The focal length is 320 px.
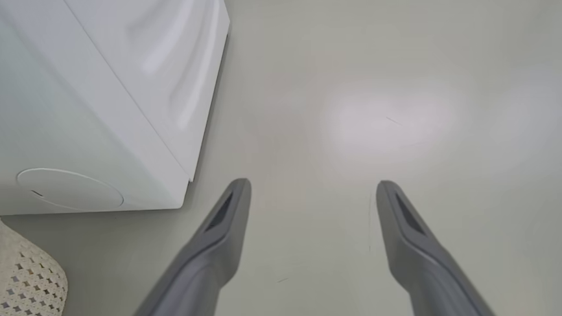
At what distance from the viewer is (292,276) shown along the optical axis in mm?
346

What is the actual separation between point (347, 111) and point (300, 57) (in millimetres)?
148

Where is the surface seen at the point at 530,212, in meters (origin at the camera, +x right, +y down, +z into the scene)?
(0.272, 0.061, 0.327)

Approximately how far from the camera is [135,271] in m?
0.39

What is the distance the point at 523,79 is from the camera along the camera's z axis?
1.401ft

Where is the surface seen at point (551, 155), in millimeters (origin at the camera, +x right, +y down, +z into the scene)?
(329, -2, 357)

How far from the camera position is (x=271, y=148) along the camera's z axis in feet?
1.45

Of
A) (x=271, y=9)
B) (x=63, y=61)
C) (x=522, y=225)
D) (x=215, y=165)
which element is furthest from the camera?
(x=271, y=9)

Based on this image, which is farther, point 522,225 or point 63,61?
point 522,225

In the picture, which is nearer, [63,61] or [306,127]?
[63,61]

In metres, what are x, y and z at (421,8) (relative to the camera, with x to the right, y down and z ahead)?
(0.264, -0.282, 0.560)

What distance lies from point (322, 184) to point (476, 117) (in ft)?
0.76

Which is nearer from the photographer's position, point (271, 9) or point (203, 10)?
point (203, 10)

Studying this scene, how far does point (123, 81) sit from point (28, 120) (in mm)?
78

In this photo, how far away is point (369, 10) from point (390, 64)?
0.518 ft

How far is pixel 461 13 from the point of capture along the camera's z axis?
532mm

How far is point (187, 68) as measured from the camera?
16.20 inches

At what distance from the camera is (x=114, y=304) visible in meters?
0.38

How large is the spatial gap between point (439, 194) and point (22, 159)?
0.44 meters

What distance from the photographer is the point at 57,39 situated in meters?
0.22

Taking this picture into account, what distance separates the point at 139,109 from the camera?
12.29 inches

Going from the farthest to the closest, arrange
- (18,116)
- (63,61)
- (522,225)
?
(522,225) > (18,116) > (63,61)

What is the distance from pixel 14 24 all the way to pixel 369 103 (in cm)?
39.3
